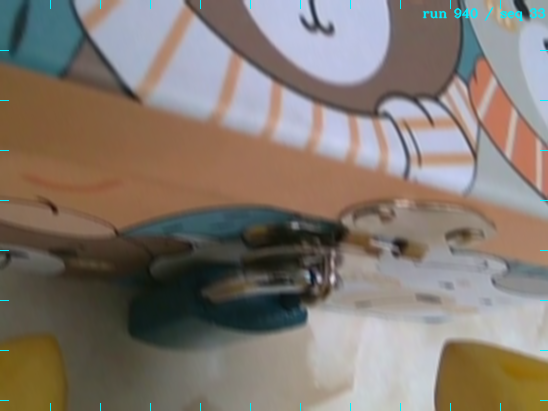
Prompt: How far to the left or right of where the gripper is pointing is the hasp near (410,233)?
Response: 0.022 m to the right

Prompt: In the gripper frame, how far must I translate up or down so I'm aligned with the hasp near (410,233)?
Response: 0.024 m up

